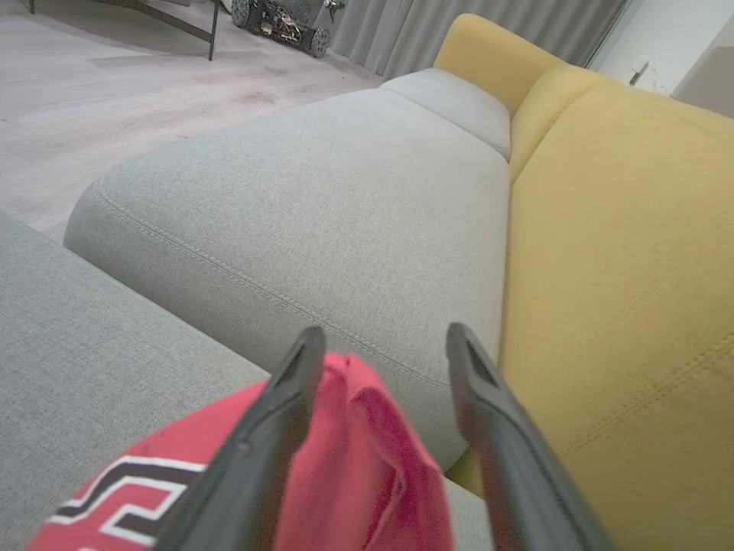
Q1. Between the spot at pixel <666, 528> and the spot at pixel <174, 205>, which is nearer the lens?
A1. The spot at pixel <666, 528>.

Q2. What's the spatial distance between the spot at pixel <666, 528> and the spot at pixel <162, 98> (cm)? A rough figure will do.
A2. Roughly 175 cm.

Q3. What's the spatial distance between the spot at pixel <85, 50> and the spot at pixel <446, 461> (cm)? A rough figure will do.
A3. Roughly 194 cm.

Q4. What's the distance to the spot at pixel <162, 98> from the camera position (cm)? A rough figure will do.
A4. Roughly 143 cm.

